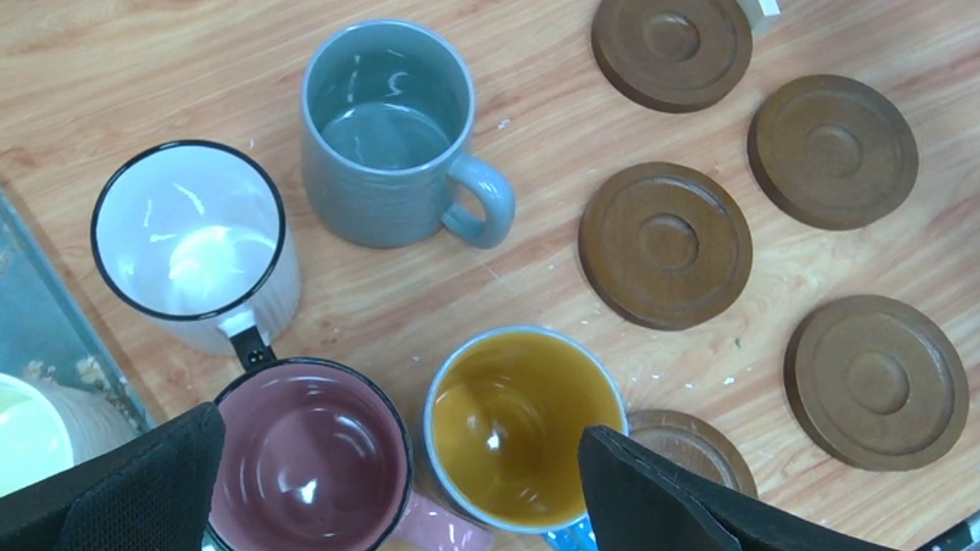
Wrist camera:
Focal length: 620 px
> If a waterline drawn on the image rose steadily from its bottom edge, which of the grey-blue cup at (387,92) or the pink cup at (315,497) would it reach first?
the pink cup
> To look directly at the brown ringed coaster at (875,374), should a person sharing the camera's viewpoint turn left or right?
right
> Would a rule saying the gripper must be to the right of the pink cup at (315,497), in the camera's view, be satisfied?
yes
